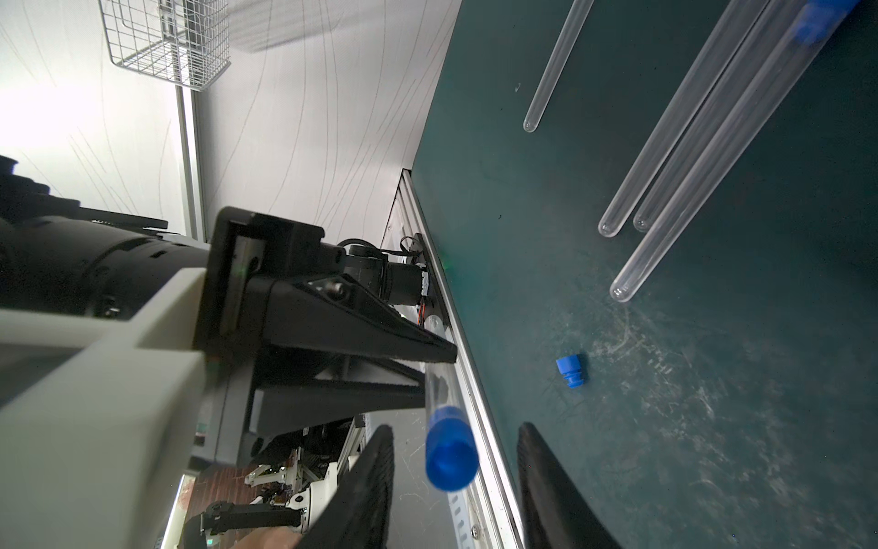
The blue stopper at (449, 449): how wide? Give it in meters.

Roughly 0.014 metres

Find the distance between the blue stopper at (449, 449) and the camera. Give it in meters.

Roughly 0.087 metres

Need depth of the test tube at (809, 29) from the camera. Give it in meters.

Roughly 0.140 metres

